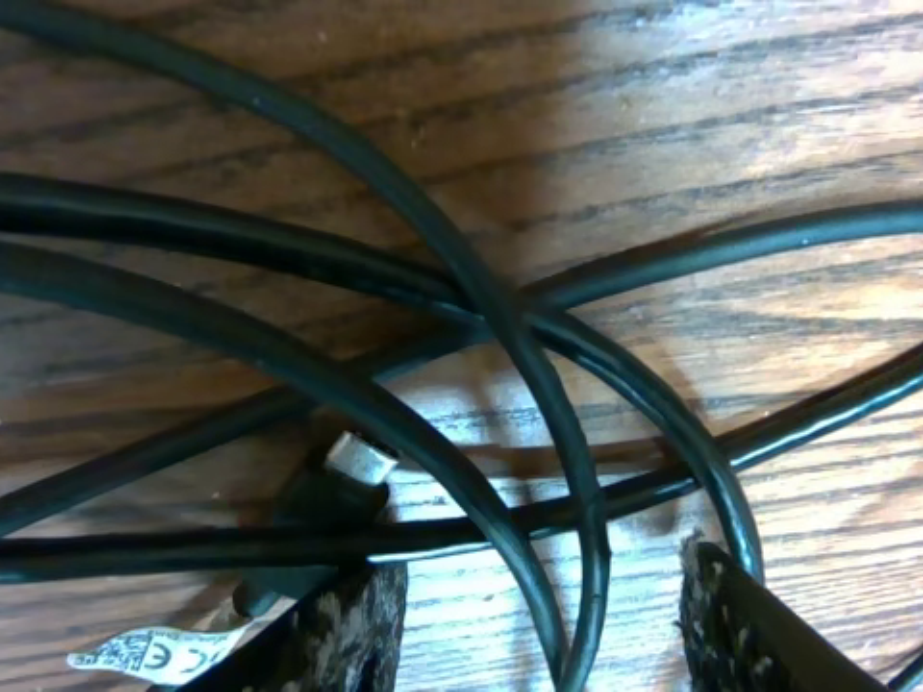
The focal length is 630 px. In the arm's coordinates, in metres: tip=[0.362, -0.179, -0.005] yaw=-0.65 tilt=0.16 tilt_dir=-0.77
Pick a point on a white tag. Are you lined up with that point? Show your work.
White tag: pixel (147, 652)
Where the gripper would land: (545, 568)
Error right in the image ≈ -0.061 m
Error up in the image ≈ -0.011 m
Image right, in the arm's axes = (cos(yaw), sin(yaw)) = (cos(-0.65), sin(-0.65)) = (0.796, -0.605)
Image up, in the arm's axes = (-sin(yaw), cos(yaw)) = (0.605, 0.796)
Move = error right × image right + error up × image up = -0.061 × (0.796, -0.605) + (-0.011) × (0.605, 0.796) = (-0.055, 0.028) m
Target = tip + move = (0.362, -0.179) + (-0.055, 0.028) = (0.307, -0.151) m
Distance to move = √((-0.055)² + 0.028²) = 0.062 m
Lined up (within 0.02 m)? 0.062 ≥ 0.02, so no
